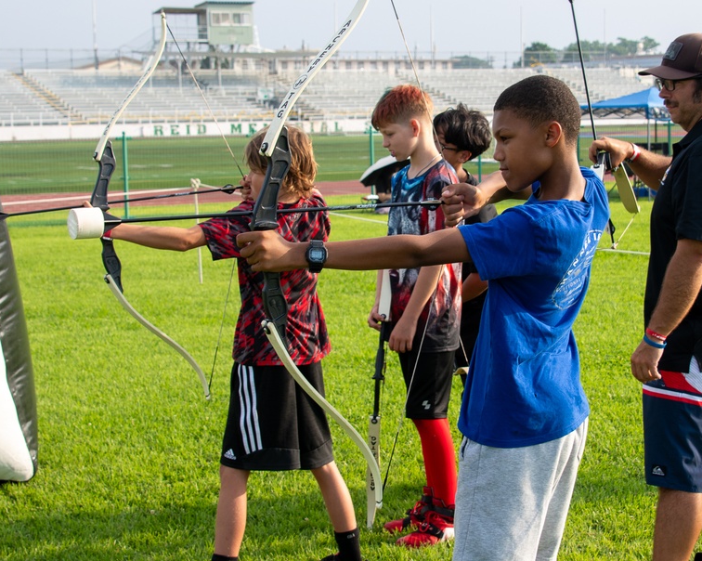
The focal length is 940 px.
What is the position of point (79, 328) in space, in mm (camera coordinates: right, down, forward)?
(-2278, 402, 7993)

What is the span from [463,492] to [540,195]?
785 millimetres

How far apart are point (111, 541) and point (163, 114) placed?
5004cm

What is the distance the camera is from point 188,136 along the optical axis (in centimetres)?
4559

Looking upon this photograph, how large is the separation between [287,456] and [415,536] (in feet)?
2.62

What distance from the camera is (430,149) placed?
3.70 m

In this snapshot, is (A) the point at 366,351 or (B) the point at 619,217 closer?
(A) the point at 366,351

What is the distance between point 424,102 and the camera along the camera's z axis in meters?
3.68

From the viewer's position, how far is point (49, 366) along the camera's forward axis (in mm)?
6787

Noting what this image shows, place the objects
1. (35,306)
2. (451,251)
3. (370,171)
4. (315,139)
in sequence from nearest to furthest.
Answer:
(451,251), (35,306), (370,171), (315,139)

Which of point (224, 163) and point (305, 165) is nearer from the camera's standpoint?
point (305, 165)

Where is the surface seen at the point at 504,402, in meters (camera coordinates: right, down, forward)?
(0.38, 0.30, 2.29)

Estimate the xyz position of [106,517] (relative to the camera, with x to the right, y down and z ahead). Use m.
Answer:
(-1.08, 1.05, 4.19)

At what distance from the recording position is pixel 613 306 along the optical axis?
7960 millimetres

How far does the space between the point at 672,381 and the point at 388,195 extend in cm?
1224

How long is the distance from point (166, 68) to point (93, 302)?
60184 millimetres

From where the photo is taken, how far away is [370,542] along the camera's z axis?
12.6ft

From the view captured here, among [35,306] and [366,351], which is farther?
[35,306]

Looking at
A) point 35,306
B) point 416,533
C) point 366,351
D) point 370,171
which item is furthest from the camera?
point 370,171

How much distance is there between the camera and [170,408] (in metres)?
5.66

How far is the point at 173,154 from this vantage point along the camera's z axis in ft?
111

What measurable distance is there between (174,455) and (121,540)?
944 millimetres

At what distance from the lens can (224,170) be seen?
97.7ft
